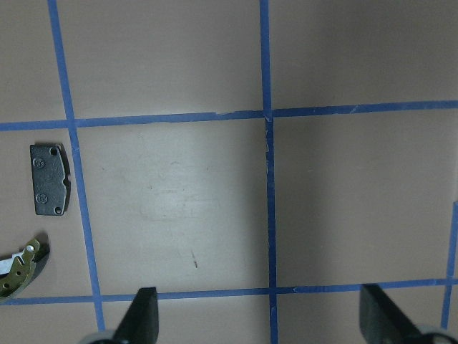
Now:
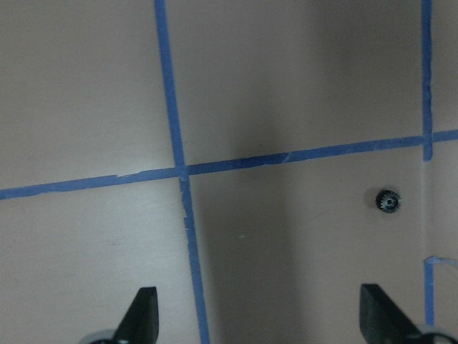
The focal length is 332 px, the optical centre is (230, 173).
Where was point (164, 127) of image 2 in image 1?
[258, 76]
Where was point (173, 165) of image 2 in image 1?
[262, 108]
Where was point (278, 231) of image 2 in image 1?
[339, 169]
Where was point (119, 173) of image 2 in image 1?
[217, 111]
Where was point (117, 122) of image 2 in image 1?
[221, 69]
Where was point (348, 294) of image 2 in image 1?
[389, 225]
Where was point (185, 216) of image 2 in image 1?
[267, 150]
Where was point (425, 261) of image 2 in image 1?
[454, 203]
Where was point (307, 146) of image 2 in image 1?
[371, 101]
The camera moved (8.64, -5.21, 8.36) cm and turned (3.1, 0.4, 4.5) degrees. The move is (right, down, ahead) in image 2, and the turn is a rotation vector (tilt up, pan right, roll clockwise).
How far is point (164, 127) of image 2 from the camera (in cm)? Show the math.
Match in image 1: (258, 76)
Lens distortion: small
Corrected for the turn = (258, 76) rotated by (-3.1, -0.4, -4.5) degrees = (248, 93)
Parallax in x = 248 − 164 = 84 px
Pixels from centre = 248 − 230 = 18 px
Depth = (focal length × move right − pixels from centre × move ahead) ÷ parallax = (332 × 8.64 − 18 × 8.36) ÷ 84 = (2868.48 − 150.48) ÷ 84 = 2718 ÷ 84 = 32.4 cm
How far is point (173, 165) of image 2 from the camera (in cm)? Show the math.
Match in image 1: (262, 108)
Lens distortion: small
Corrected for the turn = (262, 108) rotated by (-3.1, -0.4, -4.5) degrees = (255, 124)
Parallax in x = 255 − 173 = 82 px
Pixels from centre = 255 − 230 = 25 px
Depth = (focal length × move right − pixels from centre × move ahead) ÷ parallax = (332 × 8.64 − 25 × 8.36) ÷ 82 = (2868.48 − 209) ÷ 82 = 2659.48 ÷ 82 = 32.4 cm
